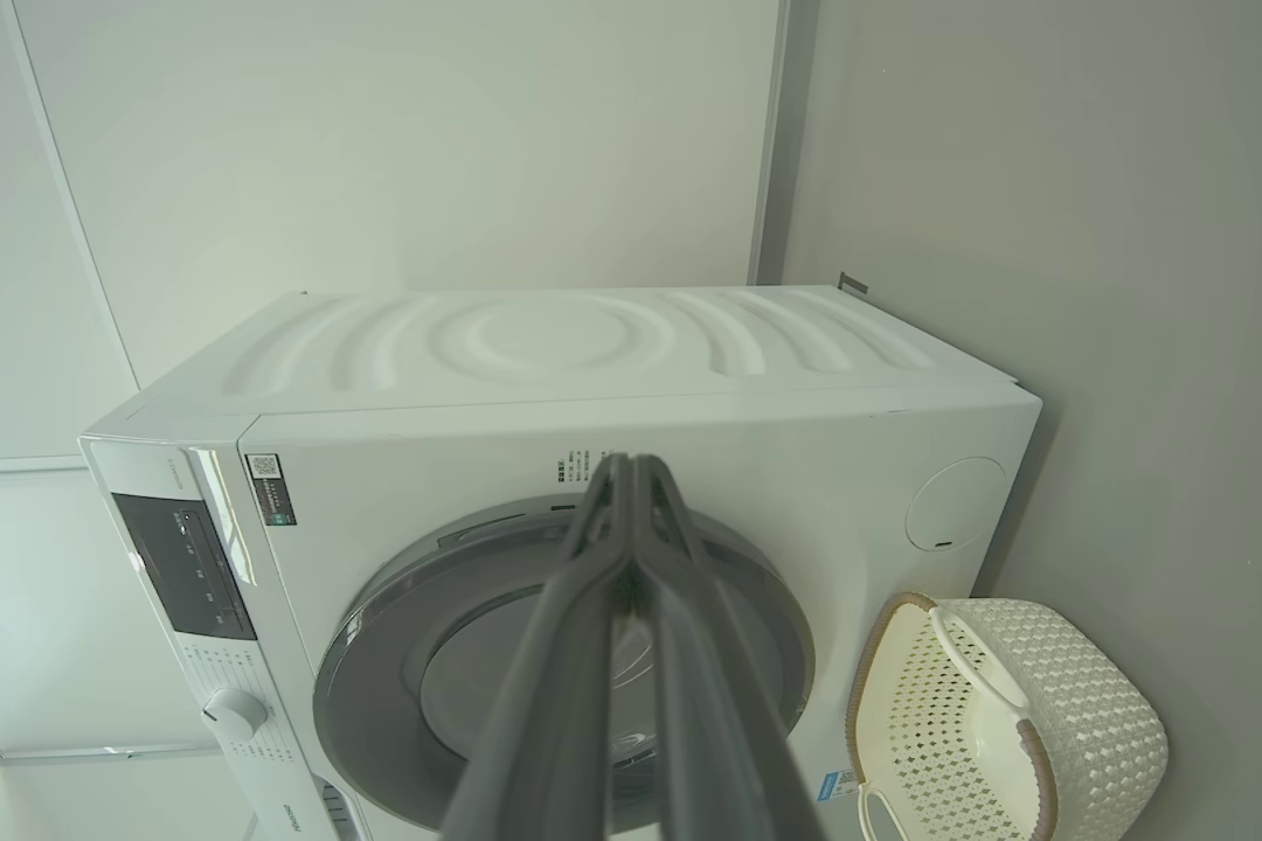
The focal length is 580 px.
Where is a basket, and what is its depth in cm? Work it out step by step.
Pixel: (989, 731)
Edges: (848, 717), (1157, 717)
Size in pixels = 1157 − 848 = 309 px
Actual size ≈ 27.1 cm
Distance = focal length × actual size ÷ size in pixels = 580 × 27.1 ÷ 309 = 50.9 cm
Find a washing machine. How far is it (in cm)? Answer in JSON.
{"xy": [345, 468], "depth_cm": 40.0}
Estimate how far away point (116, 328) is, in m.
0.888
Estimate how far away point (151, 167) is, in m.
0.805
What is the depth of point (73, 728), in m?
1.223
